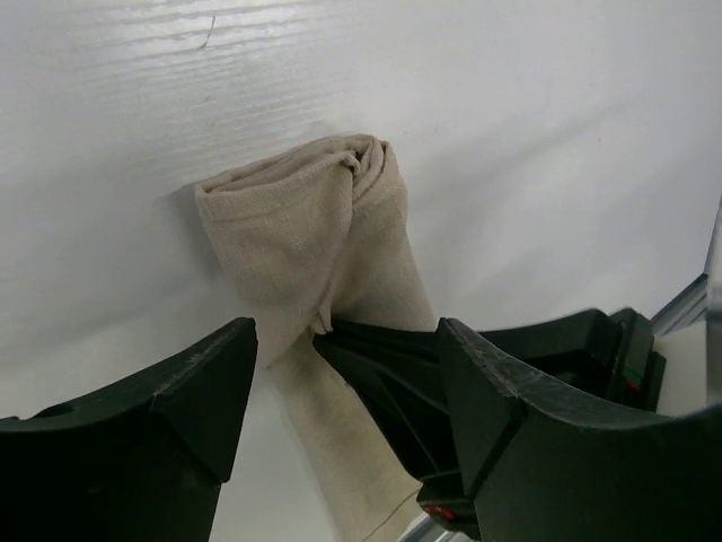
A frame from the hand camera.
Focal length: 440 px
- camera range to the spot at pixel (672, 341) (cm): 14.5
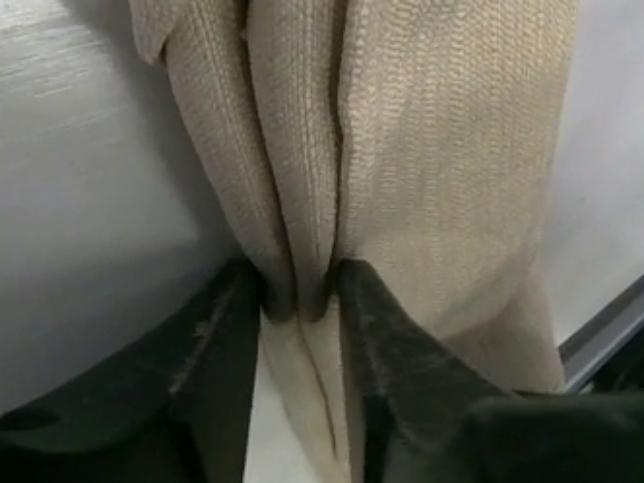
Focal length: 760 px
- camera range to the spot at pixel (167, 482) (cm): 7.3
